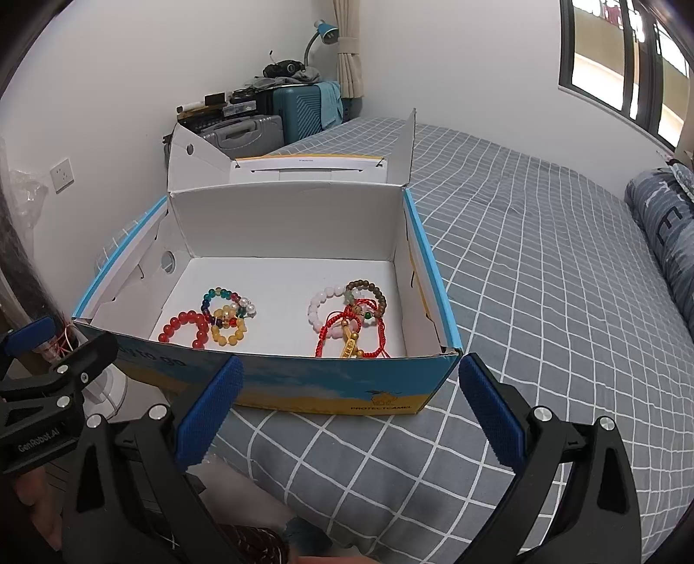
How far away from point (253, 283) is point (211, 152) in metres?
0.295

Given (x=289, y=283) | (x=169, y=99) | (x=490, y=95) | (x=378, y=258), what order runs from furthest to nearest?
1. (x=490, y=95)
2. (x=169, y=99)
3. (x=378, y=258)
4. (x=289, y=283)

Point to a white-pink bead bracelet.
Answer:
[323, 306]

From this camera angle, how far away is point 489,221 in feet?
1.775

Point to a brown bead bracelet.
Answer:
(369, 291)

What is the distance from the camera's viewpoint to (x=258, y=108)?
901mm

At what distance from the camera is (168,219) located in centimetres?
30.8

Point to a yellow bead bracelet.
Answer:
(228,330)

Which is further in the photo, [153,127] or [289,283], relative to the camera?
[153,127]

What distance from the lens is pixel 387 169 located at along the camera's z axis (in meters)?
0.531

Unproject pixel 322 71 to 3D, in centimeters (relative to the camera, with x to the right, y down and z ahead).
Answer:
(-17.2, -112.7, 108.9)

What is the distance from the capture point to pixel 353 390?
0.600 ft

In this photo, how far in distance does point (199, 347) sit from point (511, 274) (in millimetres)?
466

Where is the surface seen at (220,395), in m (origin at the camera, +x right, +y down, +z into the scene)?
(-0.050, 0.042, 0.083)

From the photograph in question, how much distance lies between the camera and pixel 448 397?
0.241 metres

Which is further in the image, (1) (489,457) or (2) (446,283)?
(2) (446,283)

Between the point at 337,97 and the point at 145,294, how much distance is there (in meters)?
1.235

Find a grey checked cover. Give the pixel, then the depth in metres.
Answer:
(542,269), 0.410 metres

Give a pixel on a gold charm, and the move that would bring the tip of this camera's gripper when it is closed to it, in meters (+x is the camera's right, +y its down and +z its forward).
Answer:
(351, 342), offset (-0.004, 0.026, 0.145)

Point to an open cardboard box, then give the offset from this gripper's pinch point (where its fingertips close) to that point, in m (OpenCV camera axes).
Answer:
(304,386), offset (-0.037, 0.038, 0.049)

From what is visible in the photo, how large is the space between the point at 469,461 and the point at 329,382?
152 mm

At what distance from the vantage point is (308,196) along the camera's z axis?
32.2 cm

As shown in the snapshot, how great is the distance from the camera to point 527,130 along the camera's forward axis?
861mm
